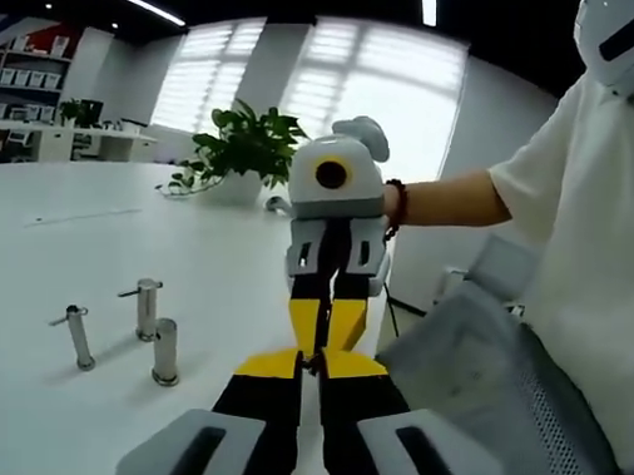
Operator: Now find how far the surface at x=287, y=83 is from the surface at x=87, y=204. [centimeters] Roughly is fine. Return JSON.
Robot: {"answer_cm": 269}
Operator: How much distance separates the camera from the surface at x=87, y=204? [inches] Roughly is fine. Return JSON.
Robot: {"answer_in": 17}
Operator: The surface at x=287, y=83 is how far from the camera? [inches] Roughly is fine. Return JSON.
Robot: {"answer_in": 101}
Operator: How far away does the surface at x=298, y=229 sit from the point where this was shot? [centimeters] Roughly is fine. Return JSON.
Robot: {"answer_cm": 22}
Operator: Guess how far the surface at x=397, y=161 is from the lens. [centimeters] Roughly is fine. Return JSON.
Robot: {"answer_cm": 233}
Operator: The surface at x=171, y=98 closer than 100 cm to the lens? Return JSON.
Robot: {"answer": false}
